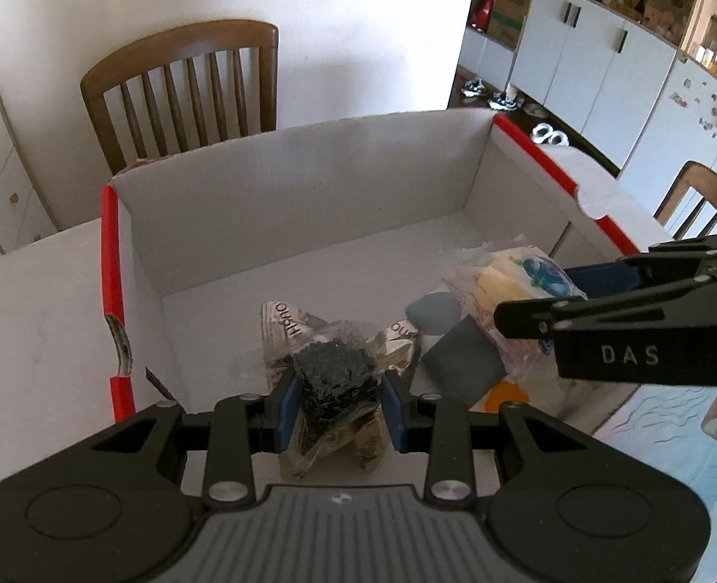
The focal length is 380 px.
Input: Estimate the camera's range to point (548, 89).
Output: Approx. 1.865 metres
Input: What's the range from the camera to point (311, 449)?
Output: Approx. 0.155 metres
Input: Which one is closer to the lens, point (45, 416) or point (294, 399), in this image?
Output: Point (294, 399)
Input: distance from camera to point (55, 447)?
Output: Approx. 0.172 metres
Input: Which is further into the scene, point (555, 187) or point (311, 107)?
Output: Point (311, 107)
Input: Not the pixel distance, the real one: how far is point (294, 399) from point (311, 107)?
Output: Approx. 1.006 metres
